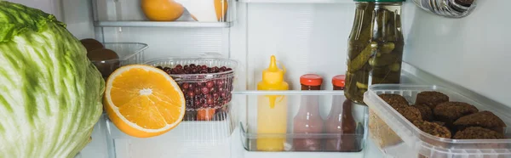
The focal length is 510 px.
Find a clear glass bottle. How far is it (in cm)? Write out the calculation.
Pixel: (341, 121)
Edge pixels: (338, 76), (342, 151)
Apparent size = sqrt((342 - 338)^2 + (151 - 76)^2) = 75 px
Physical size: about 14.9 cm
Distance from the camera = focal length * physical size / apparent size = 510 * 14.9 / 75 = 101.3 cm
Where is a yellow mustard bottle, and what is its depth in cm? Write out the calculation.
Pixel: (272, 109)
Edge pixels: (270, 150), (273, 55)
Apparent size = sqrt((273 - 270)^2 + (150 - 55)^2) = 95 px
Physical size: about 18.4 cm
Distance from the camera = focal length * physical size / apparent size = 510 * 18.4 / 95 = 98.8 cm
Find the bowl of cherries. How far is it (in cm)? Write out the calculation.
Pixel: (202, 85)
Edge pixels: (158, 59), (227, 105)
Apparent size = sqrt((227 - 158)^2 + (105 - 59)^2) = 83 px
Physical size: about 14.7 cm
Distance from the camera = focal length * physical size / apparent size = 510 * 14.7 / 83 = 90.3 cm
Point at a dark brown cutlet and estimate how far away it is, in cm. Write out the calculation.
Pixel: (477, 133)
Edge pixels: (456, 133), (503, 136)
Apparent size = sqrt((503 - 456)^2 + (136 - 133)^2) = 47 px
Physical size: about 6.0 cm
Distance from the camera = focal length * physical size / apparent size = 510 * 6.0 / 47 = 65.1 cm
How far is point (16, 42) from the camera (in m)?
0.614
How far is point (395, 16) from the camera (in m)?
0.865
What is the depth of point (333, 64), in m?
1.080
